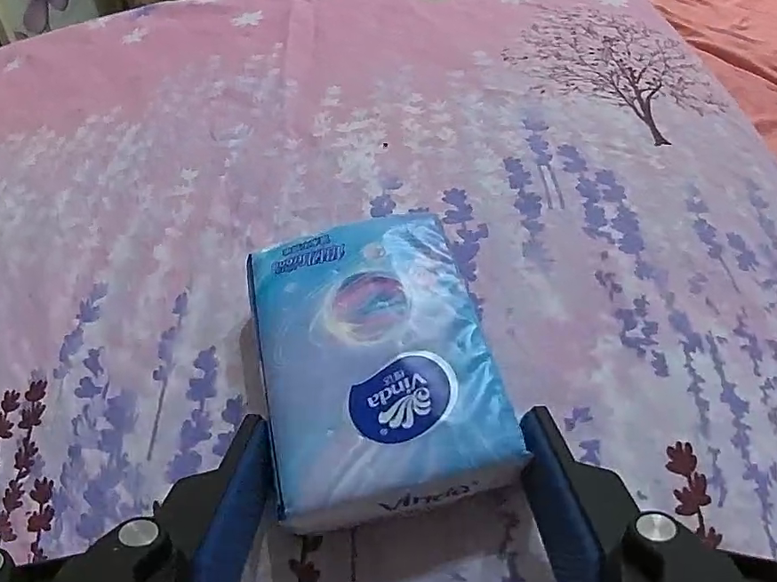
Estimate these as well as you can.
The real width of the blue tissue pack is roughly 4.7 centimeters.
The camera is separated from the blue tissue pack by 10.6 centimeters.
